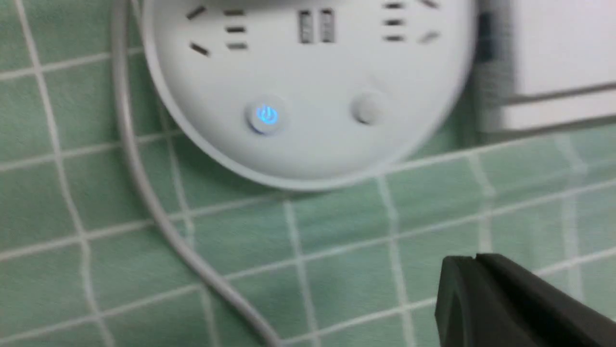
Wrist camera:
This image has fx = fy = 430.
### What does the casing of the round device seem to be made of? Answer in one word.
Plastic

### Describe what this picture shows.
A round pale device with a lit blue power symbol sits on a green gridded surface, with a grey cable beside it, part of a white object at the upper right and a dark gripper part at the lower right.

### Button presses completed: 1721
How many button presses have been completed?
1721 button presses

### Tell me how far into the scene the blue-lit power button at <266, 115> sits, measured from the camera.
It's 0.178 m away.

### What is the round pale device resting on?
A green surface with a grid

